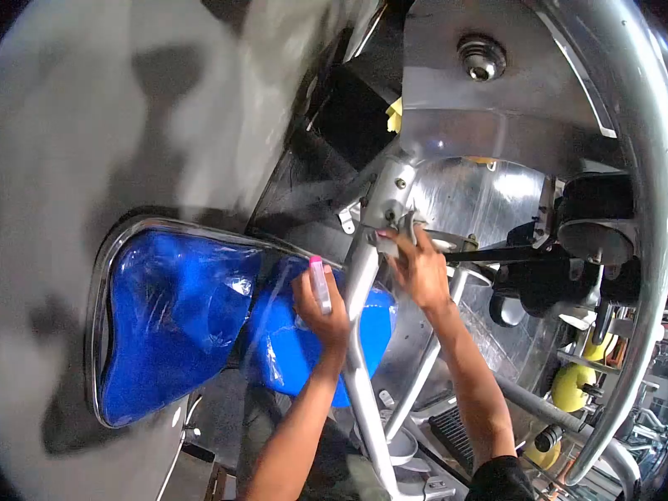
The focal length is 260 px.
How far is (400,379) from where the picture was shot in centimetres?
114.1

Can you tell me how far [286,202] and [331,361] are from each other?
0.80 metres

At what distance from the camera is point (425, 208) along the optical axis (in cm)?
119.0

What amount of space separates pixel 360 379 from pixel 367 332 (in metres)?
0.22

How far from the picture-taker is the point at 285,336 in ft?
2.03

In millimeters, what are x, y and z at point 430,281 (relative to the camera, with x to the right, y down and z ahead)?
(144, 46, 364)

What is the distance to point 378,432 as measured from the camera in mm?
444

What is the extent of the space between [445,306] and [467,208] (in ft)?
3.58

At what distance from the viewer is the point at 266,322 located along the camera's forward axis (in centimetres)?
61.9

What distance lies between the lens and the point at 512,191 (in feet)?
4.26

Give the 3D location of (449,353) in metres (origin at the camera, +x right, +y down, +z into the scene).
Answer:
(0.173, 0.154, 0.334)

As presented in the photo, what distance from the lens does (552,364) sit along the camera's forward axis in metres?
1.48

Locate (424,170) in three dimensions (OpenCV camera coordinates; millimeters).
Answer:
(448, -395, 1168)

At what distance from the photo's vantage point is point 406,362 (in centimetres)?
115.5

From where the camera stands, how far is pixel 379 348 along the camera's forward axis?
2.180ft
